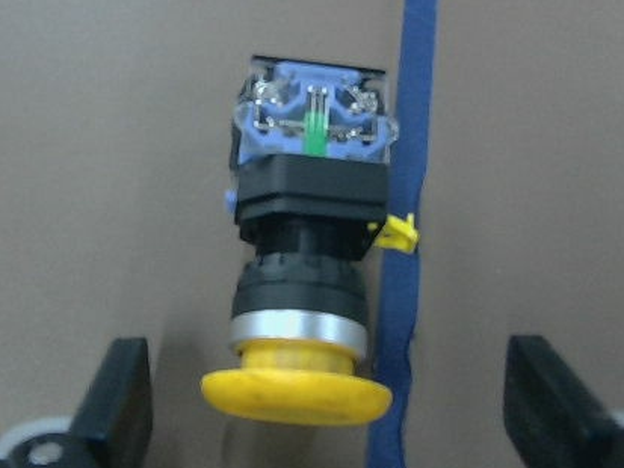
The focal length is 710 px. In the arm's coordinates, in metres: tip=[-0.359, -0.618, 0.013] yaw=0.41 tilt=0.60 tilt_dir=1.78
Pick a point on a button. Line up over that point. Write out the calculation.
Button: at (310, 248)
Where the gripper would land: (327, 369)
Error right in the image ≈ -0.007 m
Error up in the image ≈ 0.022 m
Image right, in the arm's axes = (cos(yaw), sin(yaw)) = (cos(0.41), sin(0.41)) = (0.917, 0.399)
Image up, in the arm's axes = (-sin(yaw), cos(yaw)) = (-0.399, 0.917)
Move = error right × image right + error up × image up = -0.007 × (0.917, 0.399) + 0.022 × (-0.399, 0.917) = (-0.015, 0.017) m
Target = tip + move = (-0.359, -0.618) + (-0.015, 0.017) = (-0.374, -0.601) m
Distance to move = √((-0.015)² + 0.017²) = 0.023 m
Lined up before moving (within 0.02 m)? 0.023 ≥ 0.02, so no
